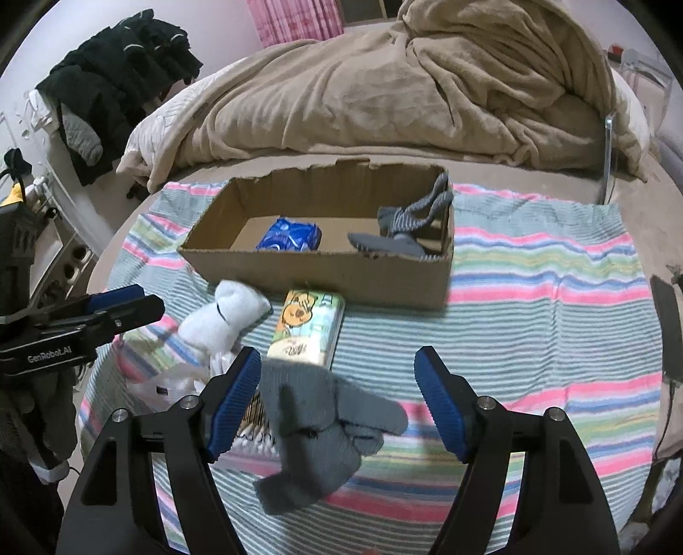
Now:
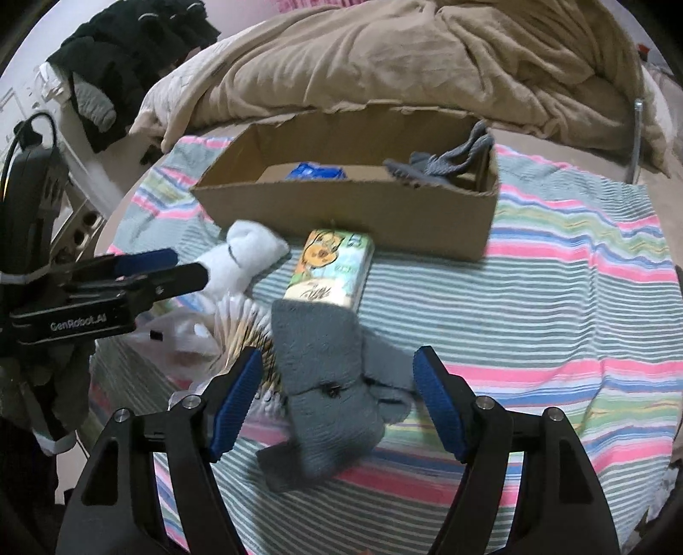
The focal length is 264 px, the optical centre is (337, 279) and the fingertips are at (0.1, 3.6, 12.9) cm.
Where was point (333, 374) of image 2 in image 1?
[311, 419]
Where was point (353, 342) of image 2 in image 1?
[327, 393]
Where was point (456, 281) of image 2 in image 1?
[419, 330]
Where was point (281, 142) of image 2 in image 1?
[259, 197]
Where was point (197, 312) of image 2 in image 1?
[195, 370]
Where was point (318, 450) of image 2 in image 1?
[304, 479]
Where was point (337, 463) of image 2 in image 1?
[321, 490]
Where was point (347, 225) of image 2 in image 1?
[320, 285]
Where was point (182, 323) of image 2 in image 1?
[183, 379]
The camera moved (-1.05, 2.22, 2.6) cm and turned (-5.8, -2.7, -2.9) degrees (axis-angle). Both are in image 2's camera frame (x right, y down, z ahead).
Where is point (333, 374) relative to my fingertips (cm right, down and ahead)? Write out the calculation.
Match in image 1: (311, 419)
Lens distortion: too large to triangulate
Depth ≈ 12.5 cm
Right of the camera ≈ -0.2 cm
Down from the camera ≈ 4.7 cm
From the fingertips = (right, down, depth) - fingertips = (-0.2, 4.7, 12.5) - (0.1, 3.6, 12.9) = (-0.3, 1.1, -0.4) cm
Would closing now pinch that exact spot? yes
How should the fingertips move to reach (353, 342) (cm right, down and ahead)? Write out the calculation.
Match in image 1: (327, 393)
Lens distortion: too large to triangulate
Depth ≈ 13.1 cm
Right of the camera = (x - centre x) × depth / focal length = (353 - 337) × 13.1 / 264 = 0.8 cm
Down from the camera = (y - centre y) × depth / focal length = (342 - 279) × 13.1 / 264 = 3.1 cm
From the fingertips = (right, down, depth) - fingertips = (0.8, 3.1, 13.1) - (0.1, 3.6, 12.9) = (0.7, -0.5, 0.2) cm
Would closing now pinch that exact spot? yes
